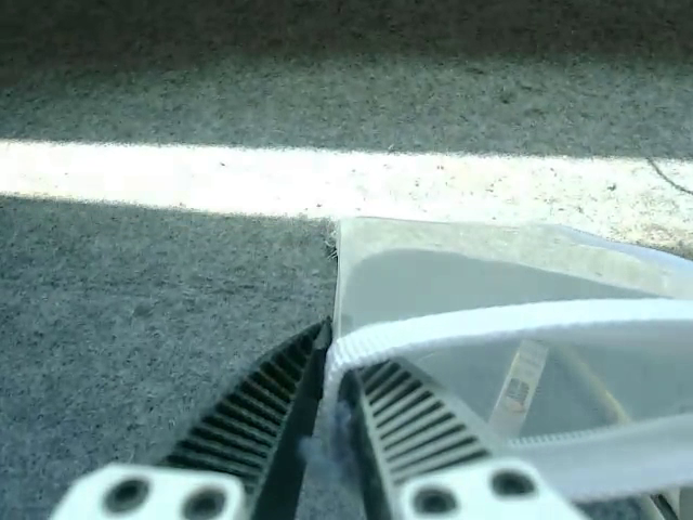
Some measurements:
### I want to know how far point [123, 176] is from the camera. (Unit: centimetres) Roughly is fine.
Somewhere near 33 cm.

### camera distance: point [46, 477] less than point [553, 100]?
yes

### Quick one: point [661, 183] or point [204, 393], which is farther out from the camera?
Point [661, 183] is the more distant one.

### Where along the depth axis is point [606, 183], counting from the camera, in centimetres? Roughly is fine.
The depth is 32 cm.

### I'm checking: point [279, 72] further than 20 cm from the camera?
yes

